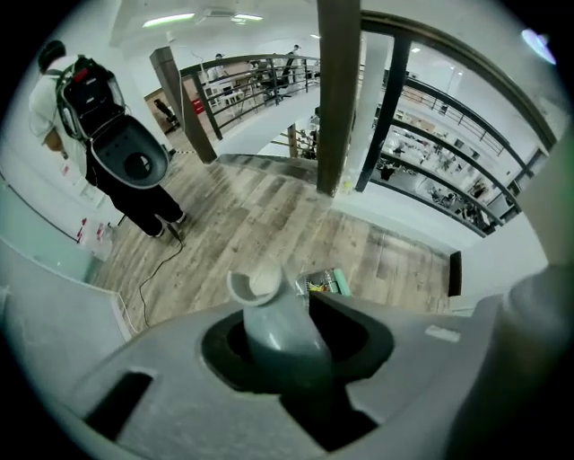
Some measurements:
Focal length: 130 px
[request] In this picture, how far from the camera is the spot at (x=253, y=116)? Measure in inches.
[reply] 71
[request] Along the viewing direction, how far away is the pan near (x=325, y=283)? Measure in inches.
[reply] 26
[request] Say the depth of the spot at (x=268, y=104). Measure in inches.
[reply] 82
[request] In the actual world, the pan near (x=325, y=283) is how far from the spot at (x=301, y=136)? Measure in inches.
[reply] 166
